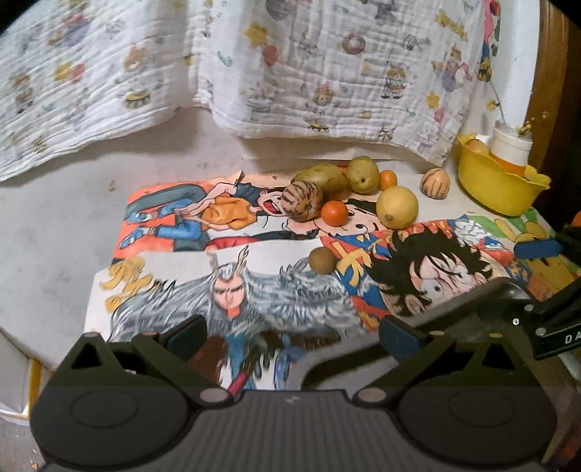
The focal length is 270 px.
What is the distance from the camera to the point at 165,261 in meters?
0.253

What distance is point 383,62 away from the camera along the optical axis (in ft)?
0.996

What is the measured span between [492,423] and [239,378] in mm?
172

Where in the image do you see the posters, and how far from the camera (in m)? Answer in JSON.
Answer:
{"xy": [218, 261], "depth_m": 0.265}

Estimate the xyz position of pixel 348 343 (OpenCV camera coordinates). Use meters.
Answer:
(0.044, 0.072, 0.199)

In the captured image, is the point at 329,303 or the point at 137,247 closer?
the point at 329,303

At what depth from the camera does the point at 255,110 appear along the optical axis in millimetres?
267

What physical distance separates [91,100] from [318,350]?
1.266 feet

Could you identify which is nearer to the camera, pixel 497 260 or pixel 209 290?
pixel 209 290

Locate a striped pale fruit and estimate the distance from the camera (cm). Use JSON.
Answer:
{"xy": [435, 183], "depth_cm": 39.3}

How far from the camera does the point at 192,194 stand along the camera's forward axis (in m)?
0.355

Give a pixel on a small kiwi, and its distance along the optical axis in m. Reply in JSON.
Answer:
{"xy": [321, 260], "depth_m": 0.261}

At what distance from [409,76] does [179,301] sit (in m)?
0.432

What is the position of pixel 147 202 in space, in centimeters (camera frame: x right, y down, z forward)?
(-20.3, -6.9, 33.1)

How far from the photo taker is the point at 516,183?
0.318 meters

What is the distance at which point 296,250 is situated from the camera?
289 mm

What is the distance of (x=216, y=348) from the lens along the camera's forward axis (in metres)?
0.192

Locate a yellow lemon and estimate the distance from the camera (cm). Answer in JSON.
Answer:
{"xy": [397, 206], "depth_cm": 30.8}

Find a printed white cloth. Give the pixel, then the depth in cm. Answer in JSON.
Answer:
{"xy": [326, 73], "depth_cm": 29.7}

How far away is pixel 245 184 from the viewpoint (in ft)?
1.282

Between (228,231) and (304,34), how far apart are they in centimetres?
26.5

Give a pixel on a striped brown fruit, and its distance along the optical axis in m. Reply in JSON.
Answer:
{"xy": [302, 200], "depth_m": 0.309}

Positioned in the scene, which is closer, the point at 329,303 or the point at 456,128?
the point at 329,303
